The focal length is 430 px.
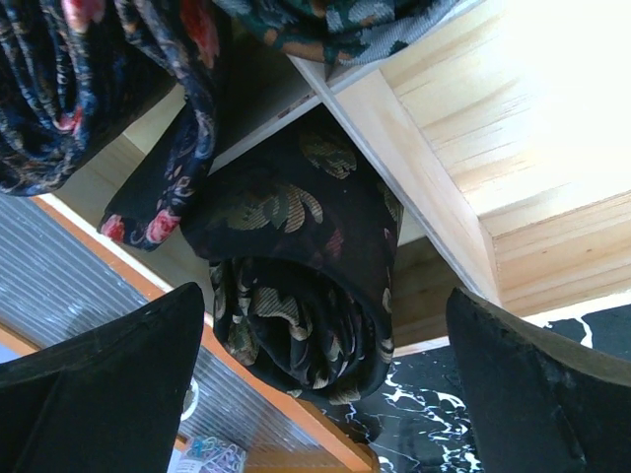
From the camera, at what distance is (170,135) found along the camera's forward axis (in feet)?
0.428

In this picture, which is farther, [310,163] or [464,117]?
[464,117]

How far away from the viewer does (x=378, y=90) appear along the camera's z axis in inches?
5.37

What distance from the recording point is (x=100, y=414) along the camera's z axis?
8.3 cm

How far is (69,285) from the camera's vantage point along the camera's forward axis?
27.5 centimetres

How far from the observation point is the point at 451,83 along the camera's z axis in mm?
143

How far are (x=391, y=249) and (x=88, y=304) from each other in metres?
0.238

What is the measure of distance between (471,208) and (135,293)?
205 millimetres

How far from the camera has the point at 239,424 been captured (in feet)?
1.199

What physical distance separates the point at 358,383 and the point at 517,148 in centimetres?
10.6

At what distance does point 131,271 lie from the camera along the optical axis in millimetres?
222

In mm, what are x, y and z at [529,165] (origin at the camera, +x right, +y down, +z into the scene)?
(81, -27, 158)

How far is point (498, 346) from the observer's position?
0.101 m

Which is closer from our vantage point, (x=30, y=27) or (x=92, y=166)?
(x=30, y=27)

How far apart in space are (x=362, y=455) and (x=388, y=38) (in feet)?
1.177

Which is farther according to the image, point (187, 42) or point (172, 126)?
point (172, 126)

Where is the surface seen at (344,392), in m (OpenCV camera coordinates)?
(0.012, 0.062, 0.169)
